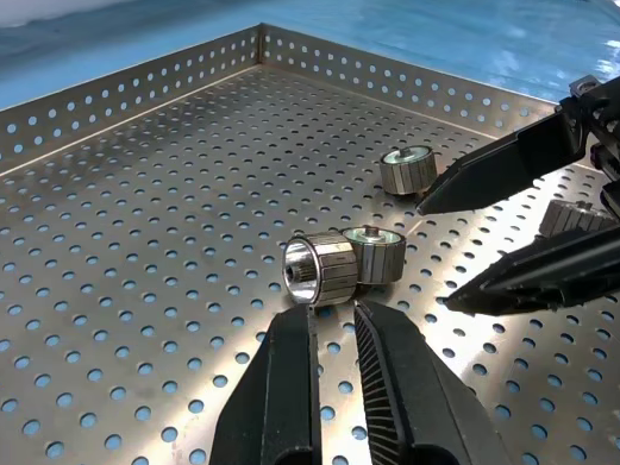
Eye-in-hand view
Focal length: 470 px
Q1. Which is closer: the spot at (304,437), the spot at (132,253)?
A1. It's the spot at (304,437).

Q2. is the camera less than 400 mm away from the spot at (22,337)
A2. yes

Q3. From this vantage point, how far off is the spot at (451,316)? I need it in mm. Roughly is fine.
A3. It's 233 mm away.

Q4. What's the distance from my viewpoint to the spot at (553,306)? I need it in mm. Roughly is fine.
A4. It's roughly 162 mm from the lens.

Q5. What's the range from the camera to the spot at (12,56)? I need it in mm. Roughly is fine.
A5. Depth: 454 mm.

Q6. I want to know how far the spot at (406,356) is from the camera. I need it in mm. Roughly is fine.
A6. About 78 mm.

